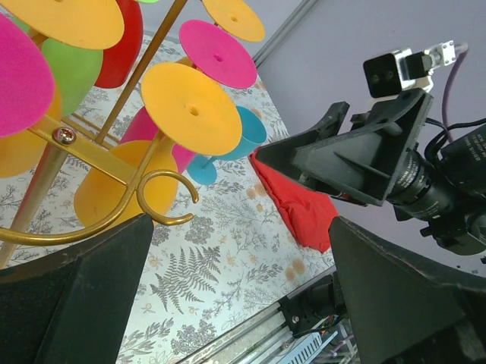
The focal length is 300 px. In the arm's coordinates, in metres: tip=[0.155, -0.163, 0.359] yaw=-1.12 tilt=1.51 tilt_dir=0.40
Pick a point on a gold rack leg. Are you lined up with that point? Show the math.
Gold rack leg: at (53, 158)
Spot straight below the gripper: (73, 326)
Gap right in the image ≈ -0.086 m
Gap up in the image ≈ 0.031 m
Image right, in the arm's axes = (cos(yaw), sin(yaw)) = (cos(-1.12), sin(-1.12)) = (0.436, -0.900)
Image up, in the arm's axes = (-sin(yaw), cos(yaw)) = (0.900, 0.436)
Move = gap right × image right + gap up × image up = -0.086 × (0.436, -0.900) + 0.031 × (0.900, 0.436) = (-0.010, 0.091) m
Target = tip + move = (0.155, -0.163) + (-0.010, 0.091) = (0.145, -0.072) m
Distance to move = √((-0.010)² + 0.091²) = 0.092 m
Lined up (within 0.02 m)? 0.092 ≥ 0.02, so no
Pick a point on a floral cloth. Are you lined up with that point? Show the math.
Floral cloth: at (216, 268)
Spot straight below the gripper: (73, 326)
Gap right in the image ≈ 0.210 m
Gap up in the image ≈ 0.122 m
Image right, in the arm's axes = (cos(yaw), sin(yaw)) = (cos(-1.12), sin(-1.12)) = (0.436, -0.900)
Image up, in the arm's axes = (-sin(yaw), cos(yaw)) = (0.900, 0.436)
Move = gap right × image right + gap up × image up = 0.210 × (0.436, -0.900) + 0.122 × (0.900, 0.436) = (0.201, -0.136) m
Target = tip + move = (0.155, -0.163) + (0.201, -0.136) = (0.356, -0.299) m
Distance to move = √(0.201² + (-0.136)²) = 0.243 m
Lined up (within 0.02 m)? 0.243 ≥ 0.02, so no
